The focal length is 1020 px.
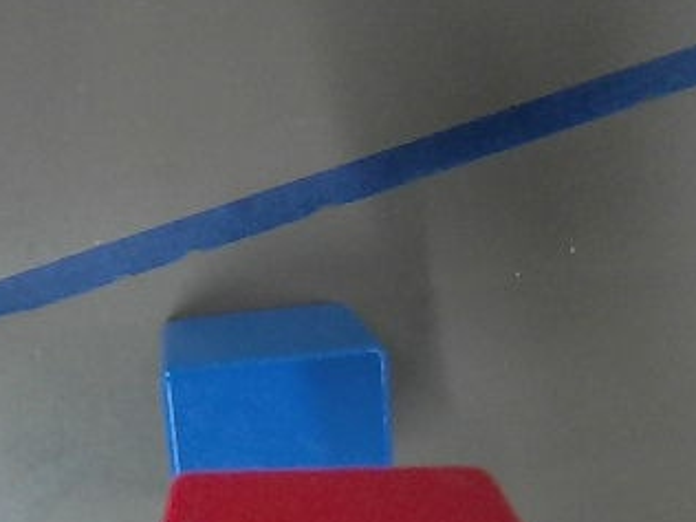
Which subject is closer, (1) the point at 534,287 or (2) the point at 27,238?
(2) the point at 27,238

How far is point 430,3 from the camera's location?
263 millimetres

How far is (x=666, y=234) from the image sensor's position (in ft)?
0.926

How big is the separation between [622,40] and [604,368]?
0.086 meters

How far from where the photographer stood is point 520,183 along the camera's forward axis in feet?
0.898

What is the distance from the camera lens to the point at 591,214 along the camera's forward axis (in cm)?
27.8

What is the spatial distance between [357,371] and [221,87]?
83 millimetres

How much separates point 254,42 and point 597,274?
4.30 inches

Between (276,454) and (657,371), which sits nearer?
(276,454)

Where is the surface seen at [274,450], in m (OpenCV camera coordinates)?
(-0.016, 0.042, 0.222)

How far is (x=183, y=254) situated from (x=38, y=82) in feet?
0.181

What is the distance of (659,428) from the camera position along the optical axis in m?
0.291

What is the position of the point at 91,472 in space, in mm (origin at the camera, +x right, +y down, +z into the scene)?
(-69, 56, 267)

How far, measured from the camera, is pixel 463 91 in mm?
267

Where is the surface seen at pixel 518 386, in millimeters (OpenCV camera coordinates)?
(46, 34, 282)

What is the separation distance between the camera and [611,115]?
0.902 feet

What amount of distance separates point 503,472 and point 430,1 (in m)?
0.127

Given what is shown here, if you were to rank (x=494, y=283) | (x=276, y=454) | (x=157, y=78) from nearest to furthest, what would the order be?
(x=276, y=454)
(x=157, y=78)
(x=494, y=283)

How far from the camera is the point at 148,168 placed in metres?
0.257

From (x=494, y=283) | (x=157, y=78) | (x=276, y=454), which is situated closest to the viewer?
(x=276, y=454)

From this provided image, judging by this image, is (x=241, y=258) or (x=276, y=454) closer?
(x=276, y=454)

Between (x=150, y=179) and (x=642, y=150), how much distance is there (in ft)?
0.419

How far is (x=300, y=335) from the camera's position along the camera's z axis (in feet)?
0.786
